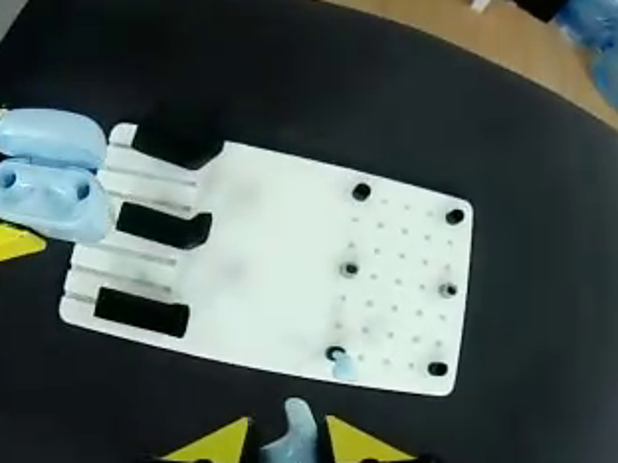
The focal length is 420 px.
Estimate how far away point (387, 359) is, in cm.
29.6
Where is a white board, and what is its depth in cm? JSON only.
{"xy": [272, 293], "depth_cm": 29.0}
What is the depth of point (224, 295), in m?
0.285
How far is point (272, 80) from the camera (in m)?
0.328
